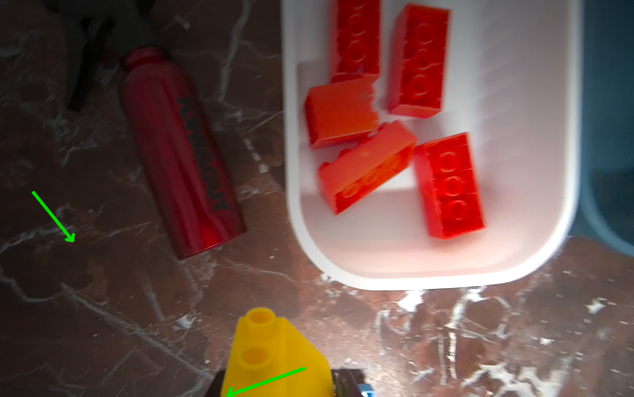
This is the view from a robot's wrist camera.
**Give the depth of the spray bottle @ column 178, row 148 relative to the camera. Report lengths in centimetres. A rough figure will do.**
17cm.

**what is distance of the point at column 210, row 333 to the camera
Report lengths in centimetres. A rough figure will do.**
21cm.

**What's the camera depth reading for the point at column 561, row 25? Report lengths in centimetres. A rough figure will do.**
19cm.

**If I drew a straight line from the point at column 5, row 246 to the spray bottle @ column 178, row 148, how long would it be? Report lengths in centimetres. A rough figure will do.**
15cm.

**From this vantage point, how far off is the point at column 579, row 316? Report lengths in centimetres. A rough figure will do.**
26cm.

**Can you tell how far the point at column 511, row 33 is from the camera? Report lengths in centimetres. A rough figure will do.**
22cm.

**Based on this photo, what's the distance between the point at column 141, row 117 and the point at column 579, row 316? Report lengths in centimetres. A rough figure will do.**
36cm.

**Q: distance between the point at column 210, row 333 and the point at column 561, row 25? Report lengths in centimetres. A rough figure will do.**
28cm.

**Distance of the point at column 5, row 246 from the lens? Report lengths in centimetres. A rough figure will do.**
18cm.

